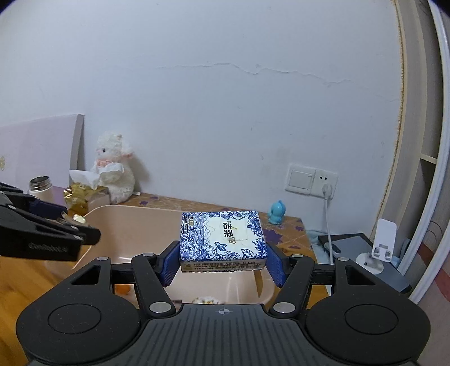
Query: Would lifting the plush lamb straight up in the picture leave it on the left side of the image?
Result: Yes
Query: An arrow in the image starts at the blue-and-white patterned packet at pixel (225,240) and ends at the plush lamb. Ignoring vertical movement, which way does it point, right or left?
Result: Left
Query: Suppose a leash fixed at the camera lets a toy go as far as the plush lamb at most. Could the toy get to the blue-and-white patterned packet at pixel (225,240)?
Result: Yes
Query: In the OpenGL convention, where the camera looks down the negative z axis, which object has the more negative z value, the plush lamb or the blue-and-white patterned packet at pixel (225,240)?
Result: The plush lamb
